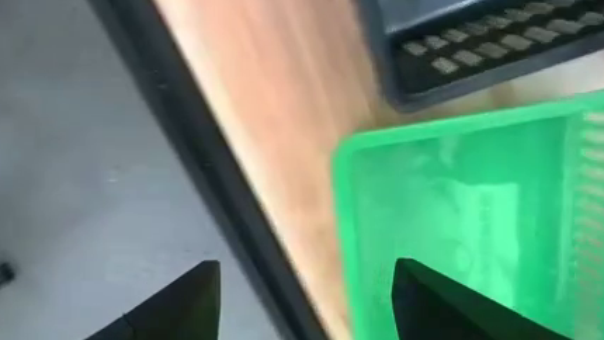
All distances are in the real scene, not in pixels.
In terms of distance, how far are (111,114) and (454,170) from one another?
0.858 metres

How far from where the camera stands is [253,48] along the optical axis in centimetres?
17.7

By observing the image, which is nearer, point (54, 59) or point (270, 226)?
point (270, 226)

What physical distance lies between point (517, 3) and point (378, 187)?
83 millimetres

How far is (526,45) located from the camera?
0.154m

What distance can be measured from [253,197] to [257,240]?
0.066 ft

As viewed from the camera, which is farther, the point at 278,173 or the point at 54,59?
the point at 54,59

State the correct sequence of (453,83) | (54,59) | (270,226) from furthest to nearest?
(54,59) > (270,226) > (453,83)

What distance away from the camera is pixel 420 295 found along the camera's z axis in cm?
9.1

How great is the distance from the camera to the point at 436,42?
169 mm

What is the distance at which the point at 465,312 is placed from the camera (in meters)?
0.078

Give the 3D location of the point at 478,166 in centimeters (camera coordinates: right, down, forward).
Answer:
(7.2, -0.1, 19.6)

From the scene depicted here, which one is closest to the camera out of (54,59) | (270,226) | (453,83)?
(453,83)

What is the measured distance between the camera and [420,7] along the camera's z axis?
7.01 inches

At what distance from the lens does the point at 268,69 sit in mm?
179

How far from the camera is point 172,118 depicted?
0.179 m

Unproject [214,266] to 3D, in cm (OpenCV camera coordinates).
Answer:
(-1.9, 2.1, 9.7)

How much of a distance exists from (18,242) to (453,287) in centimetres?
112.4

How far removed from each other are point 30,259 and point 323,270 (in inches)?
40.44

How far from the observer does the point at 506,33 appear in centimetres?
16.3

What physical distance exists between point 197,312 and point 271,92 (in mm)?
117

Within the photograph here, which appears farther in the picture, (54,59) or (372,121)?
(54,59)

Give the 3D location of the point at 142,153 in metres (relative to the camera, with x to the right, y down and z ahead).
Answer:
(-0.338, -0.034, 0.943)
